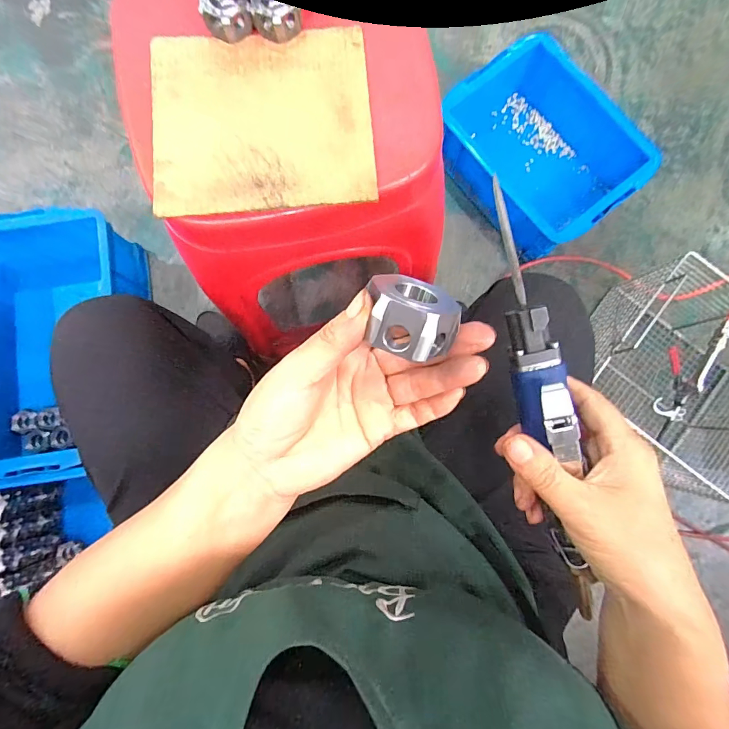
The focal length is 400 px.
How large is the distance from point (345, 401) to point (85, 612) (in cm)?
18.3

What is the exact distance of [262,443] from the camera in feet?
0.674

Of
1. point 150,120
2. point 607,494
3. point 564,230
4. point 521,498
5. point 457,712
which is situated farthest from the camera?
point 564,230

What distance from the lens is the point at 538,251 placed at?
2.668 ft

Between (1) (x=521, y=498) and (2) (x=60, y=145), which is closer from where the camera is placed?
(1) (x=521, y=498)

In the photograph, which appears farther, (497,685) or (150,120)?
(150,120)

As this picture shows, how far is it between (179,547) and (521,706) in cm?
19.1

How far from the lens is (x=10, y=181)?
2.979 ft

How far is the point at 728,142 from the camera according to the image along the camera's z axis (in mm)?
934

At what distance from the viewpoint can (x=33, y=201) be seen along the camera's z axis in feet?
2.994

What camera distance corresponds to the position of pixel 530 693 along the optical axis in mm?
202

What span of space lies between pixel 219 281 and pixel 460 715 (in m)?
0.446

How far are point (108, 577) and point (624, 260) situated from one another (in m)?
1.039

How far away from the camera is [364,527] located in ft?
1.104

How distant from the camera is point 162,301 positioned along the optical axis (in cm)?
89.1

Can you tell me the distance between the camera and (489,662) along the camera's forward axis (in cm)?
21.0

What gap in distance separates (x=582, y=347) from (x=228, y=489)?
34.7 cm

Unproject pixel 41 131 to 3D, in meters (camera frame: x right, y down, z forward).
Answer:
(-0.737, -0.531, 0.915)

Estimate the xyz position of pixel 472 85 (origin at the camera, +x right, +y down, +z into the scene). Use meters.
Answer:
(0.214, -0.551, 0.794)

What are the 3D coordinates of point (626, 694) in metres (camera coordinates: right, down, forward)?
(0.156, 0.196, 0.239)

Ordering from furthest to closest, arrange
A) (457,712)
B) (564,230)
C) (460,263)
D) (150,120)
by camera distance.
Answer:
1. (460,263)
2. (564,230)
3. (150,120)
4. (457,712)

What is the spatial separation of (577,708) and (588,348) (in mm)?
290
